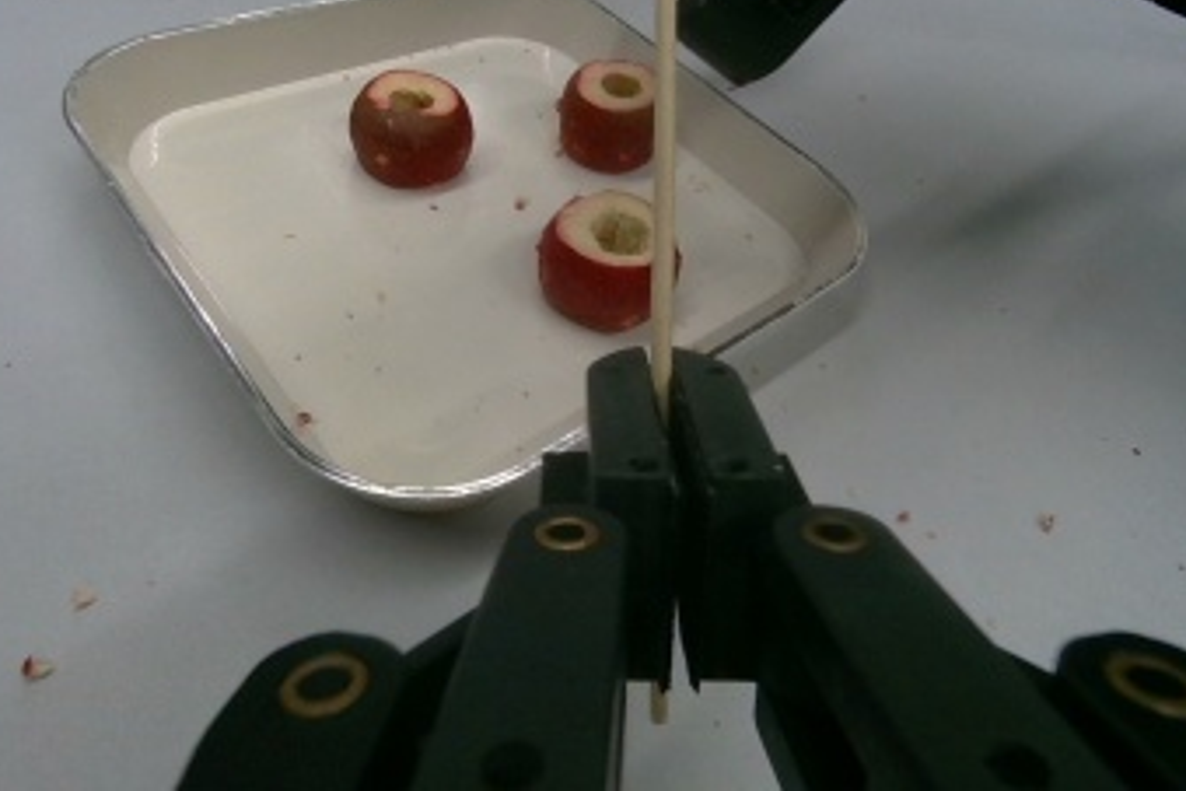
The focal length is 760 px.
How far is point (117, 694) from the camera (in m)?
0.112
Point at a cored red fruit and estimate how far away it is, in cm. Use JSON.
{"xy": [411, 110], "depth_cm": 18.0}
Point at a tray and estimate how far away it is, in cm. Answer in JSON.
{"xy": [358, 288], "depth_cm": 16.6}
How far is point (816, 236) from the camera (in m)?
0.199
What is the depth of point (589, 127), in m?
0.197
